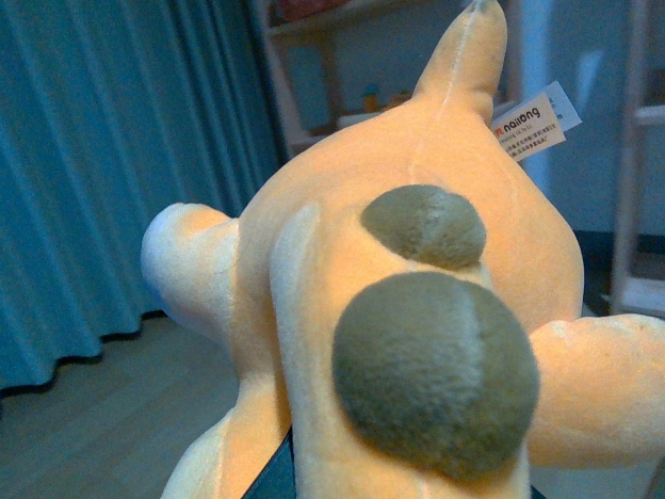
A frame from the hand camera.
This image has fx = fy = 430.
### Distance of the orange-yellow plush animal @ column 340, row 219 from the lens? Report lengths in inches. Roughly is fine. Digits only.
3

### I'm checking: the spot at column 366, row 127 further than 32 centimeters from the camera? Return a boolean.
false

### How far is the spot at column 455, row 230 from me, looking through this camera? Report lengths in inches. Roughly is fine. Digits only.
3

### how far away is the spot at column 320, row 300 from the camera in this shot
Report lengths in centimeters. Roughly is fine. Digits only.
7

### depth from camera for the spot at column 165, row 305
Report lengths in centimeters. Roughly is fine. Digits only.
15

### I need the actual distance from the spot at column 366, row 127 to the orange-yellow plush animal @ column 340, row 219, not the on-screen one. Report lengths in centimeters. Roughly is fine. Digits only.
7

